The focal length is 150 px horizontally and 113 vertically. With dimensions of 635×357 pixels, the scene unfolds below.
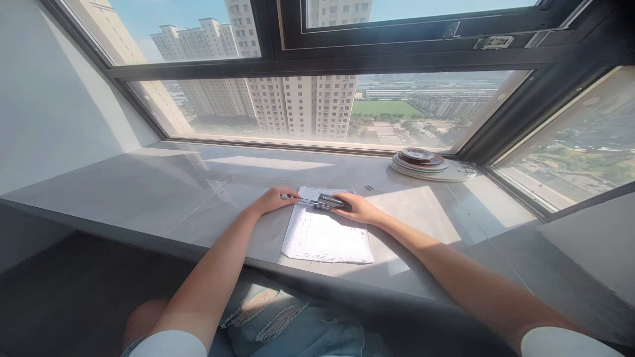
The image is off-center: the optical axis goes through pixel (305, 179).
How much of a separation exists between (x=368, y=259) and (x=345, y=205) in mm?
164

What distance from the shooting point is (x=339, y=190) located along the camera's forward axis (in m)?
0.540

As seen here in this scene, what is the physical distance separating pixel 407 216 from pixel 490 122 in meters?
0.614

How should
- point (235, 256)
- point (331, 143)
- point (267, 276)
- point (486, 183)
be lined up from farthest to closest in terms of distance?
1. point (331, 143)
2. point (486, 183)
3. point (267, 276)
4. point (235, 256)

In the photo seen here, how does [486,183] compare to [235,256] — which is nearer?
[235,256]

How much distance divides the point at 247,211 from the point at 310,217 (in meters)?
0.175

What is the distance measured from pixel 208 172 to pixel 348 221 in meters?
0.630

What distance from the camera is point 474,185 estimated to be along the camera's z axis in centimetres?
56.4

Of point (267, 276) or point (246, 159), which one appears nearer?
point (267, 276)

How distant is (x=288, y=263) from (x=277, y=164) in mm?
518

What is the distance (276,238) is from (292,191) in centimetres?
17.3

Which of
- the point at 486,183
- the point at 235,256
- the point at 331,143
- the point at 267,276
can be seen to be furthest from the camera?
the point at 331,143

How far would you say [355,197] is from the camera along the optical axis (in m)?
0.408

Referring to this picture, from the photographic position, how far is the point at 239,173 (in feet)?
2.197

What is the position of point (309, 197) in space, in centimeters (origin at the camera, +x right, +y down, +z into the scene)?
(1.5, 8.1, 51.6)

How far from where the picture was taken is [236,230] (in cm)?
36.4

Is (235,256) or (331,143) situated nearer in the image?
(235,256)

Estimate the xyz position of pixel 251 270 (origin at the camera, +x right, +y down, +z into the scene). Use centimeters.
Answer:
(-17.7, 39.9, 50.7)

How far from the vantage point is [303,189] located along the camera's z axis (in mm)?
555

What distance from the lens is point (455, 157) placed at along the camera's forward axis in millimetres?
709

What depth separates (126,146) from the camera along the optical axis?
92.8 cm

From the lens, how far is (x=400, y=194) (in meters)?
0.522

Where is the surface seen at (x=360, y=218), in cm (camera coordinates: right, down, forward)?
(14.4, 13.6, 39.5)
